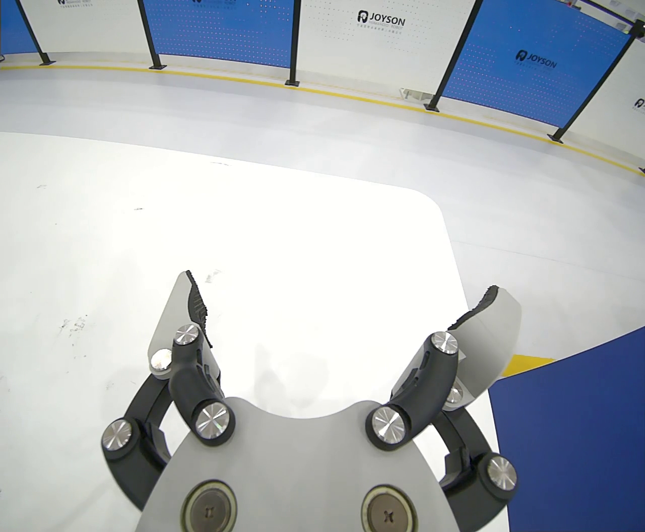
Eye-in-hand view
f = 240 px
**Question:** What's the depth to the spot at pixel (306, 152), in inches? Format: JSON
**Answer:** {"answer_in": 62.6}

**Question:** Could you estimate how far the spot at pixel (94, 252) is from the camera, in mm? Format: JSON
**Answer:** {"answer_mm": 288}

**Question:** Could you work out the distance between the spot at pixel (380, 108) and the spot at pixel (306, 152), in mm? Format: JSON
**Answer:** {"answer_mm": 1120}

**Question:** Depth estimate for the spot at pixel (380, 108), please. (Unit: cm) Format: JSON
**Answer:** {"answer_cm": 213.3}

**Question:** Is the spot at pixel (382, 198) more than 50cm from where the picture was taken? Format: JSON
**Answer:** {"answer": false}

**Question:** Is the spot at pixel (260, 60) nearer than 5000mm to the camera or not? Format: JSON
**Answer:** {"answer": true}

